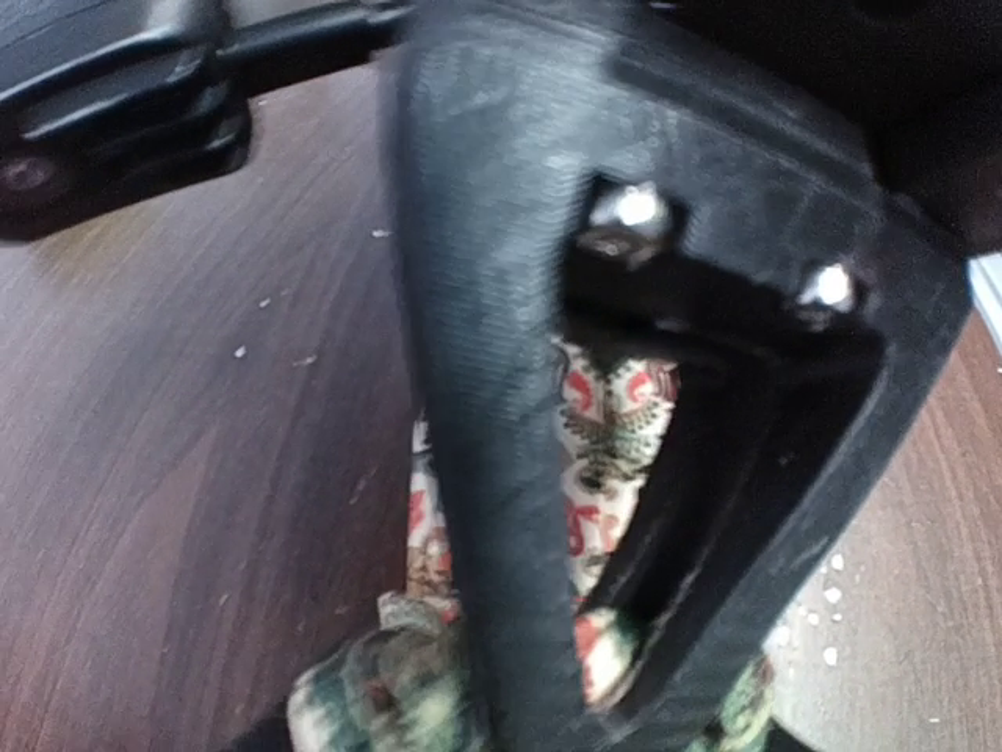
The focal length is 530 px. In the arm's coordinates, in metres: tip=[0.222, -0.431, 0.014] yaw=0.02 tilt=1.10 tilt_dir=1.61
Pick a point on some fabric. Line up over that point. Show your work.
Fabric: at (620, 411)
Spot straight below the gripper: (519, 665)
Error right in the image ≈ 0.025 m
Error up in the image ≈ 0.060 m
Image right, in the arm's axes = (cos(yaw), sin(yaw)) = (cos(0.02), sin(0.02)) = (1.000, 0.020)
Image up, in the arm's axes = (-sin(yaw), cos(yaw)) = (-0.020, 1.000)
Move = error right × image right + error up × image up = 0.025 × (1.000, 0.020) + 0.060 × (-0.020, 1.000) = (0.024, 0.060) m
Target = tip + move = (0.222, -0.431) + (0.024, 0.060) = (0.246, -0.371) m
Length of the move = √(0.024² + 0.060²) = 0.065 m
Lined up before the move (within 0.02 m)? 0.065 ≥ 0.02, so no
